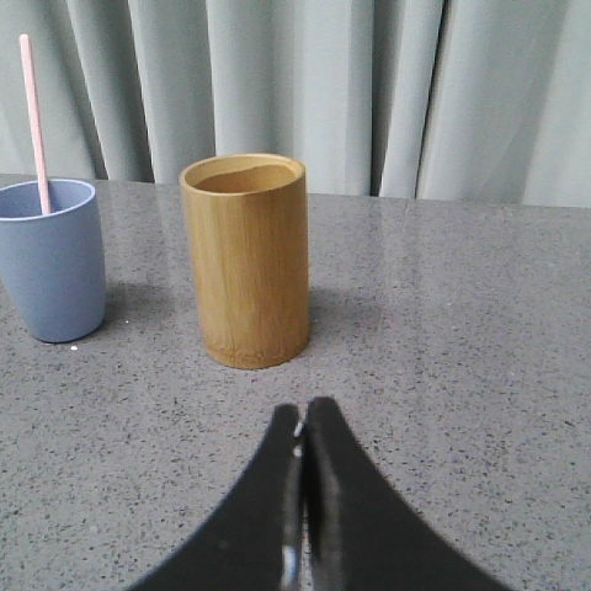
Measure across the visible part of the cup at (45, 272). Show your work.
True span ≈ 11.9 cm
Edge pixels: (31, 181), (57, 342)
Apparent span = √((57 - 31)² + (342 - 181)²) = 163 px
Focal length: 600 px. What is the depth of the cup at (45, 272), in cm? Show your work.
Depth = focal length · true span / apparent span = 600 · 11.9 / 163 = 43.8 cm
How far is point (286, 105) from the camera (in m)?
0.705
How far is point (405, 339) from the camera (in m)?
0.443
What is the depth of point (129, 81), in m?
0.745
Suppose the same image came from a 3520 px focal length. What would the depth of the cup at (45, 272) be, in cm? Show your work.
Depth = focal length · true span / apparent span = 3520 · 11.9 / 163 = 257.0 cm
